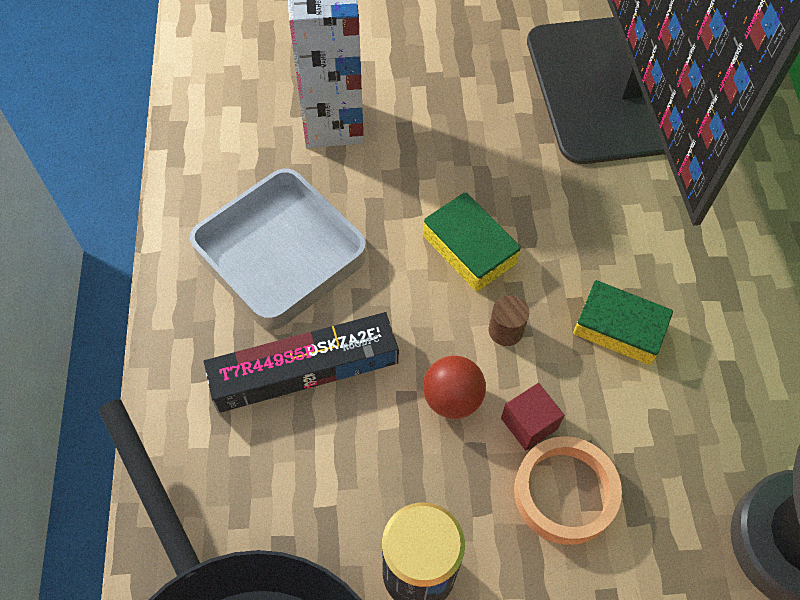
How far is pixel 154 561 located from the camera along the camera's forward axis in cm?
79.4

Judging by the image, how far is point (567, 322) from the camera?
3.008 feet

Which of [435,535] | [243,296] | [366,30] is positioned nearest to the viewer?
[435,535]

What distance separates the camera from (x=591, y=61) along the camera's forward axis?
108.0 cm

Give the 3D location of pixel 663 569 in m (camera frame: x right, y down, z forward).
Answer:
(0.242, 0.247, 0.796)

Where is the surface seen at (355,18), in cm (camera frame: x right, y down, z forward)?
(-4.4, -27.7, 85.5)

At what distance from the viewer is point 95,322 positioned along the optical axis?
5.530 feet

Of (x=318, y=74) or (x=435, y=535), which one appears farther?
(x=318, y=74)

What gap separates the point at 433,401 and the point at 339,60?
36.7 centimetres

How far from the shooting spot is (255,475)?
2.735ft

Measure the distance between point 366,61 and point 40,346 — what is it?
809mm

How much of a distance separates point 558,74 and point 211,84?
42.8cm

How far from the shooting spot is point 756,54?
0.71 meters

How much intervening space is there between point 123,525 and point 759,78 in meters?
0.69

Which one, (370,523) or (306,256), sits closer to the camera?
(370,523)

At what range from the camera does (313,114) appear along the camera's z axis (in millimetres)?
972

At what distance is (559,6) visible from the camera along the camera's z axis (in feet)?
3.74
